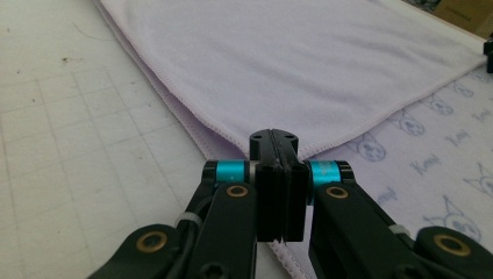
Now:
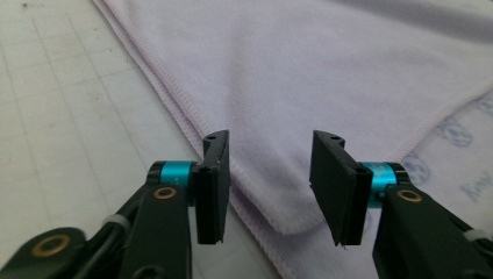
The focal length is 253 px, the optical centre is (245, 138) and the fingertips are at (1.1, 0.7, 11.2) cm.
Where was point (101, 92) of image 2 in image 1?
[145, 151]
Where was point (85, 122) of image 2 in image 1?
[132, 186]
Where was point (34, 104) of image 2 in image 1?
[79, 165]
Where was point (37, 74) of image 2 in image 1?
[80, 133]
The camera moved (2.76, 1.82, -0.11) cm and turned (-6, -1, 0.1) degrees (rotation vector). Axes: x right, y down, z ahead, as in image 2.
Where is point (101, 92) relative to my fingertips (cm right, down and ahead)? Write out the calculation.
Match in image 1: (145, 151)
Lens distortion: small
Corrected for the turn = (145, 151) rotated by (6, 1, -0.1) degrees = (150, 125)
Shift in x = 150 - 101 = 49 px
Pixels from centre = 150 - 245 = -95 px
Depth = (focal length × move right - pixels from centre × move ahead) / shift = (253 × 2.76 - (-95) × (-0.11)) / 49 = (698.28 - 10.45) / 49 = 687.83 / 49 = 14.0 cm
Right of the camera = (x - centre x) × depth / focal length = (101 - 245) × 14.0 / 253 = -8.0 cm
Down from the camera = (y - centre y) × depth / focal length = (92 - 138) × 14.0 / 253 = -2.5 cm
From the fingertips = (right, down, depth) - fingertips = (-8.0, -2.5, 14.0) - (1.1, 0.7, 11.2) = (-9.1, -3.2, 2.8) cm
Is that point where the fingertips would close? no
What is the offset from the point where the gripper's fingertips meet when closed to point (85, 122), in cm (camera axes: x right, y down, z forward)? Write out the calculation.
Match in image 1: (132, 186)
Lens distortion: small
Corrected for the turn = (132, 186) rotated by (6, 1, -0.1) degrees = (139, 159)
Shift in x = 139 - 85 = 54 px
Pixels from centre = 139 - 245 = -106 px
Depth = (focal length × move right - pixels from centre × move ahead) / shift = (253 × 2.76 - (-106) × (-0.11)) / 54 = (698.28 - 11.66) / 54 = 686.62 / 54 = 12.7 cm
Right of the camera = (x - centre x) × depth / focal length = (85 - 245) × 12.7 / 253 = -8.0 cm
Down from the camera = (y - centre y) × depth / focal length = (122 - 138) × 12.7 / 253 = -0.8 cm
From the fingertips = (right, down, depth) - fingertips = (-8.0, -0.8, 12.7) - (1.1, 0.7, 11.2) = (-9.1, -1.5, 1.5) cm
Is that point where the fingertips would close? no
